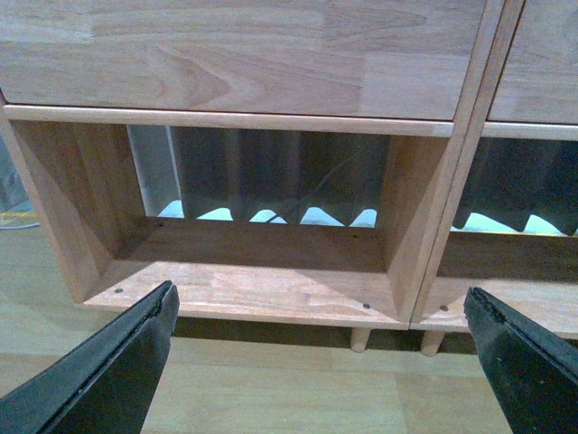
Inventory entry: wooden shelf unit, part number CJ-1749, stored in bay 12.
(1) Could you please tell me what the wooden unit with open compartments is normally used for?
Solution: It is normally used for storing or displaying things.
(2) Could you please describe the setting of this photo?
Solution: It is an indoor space with a wooden shelving unit standing on a pale floor.
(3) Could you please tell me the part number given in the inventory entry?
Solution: CJ-1749
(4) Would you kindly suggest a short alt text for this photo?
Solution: Open wooden shelving unit seen between dark gripper fingers
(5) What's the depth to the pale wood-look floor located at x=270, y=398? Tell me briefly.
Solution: Maybe 63.2 centimetres.
